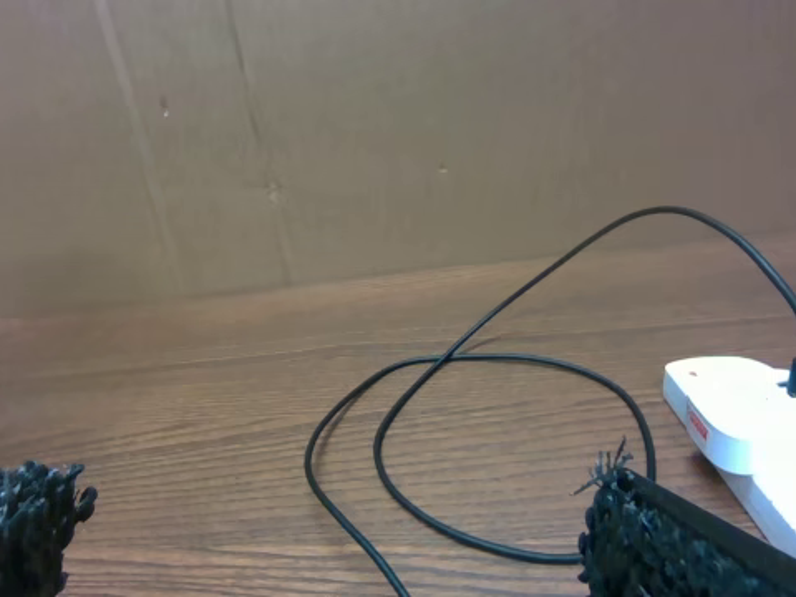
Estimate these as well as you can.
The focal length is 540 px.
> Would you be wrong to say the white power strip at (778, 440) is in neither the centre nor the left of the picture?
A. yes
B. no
B
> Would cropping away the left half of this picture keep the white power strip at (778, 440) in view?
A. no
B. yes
B
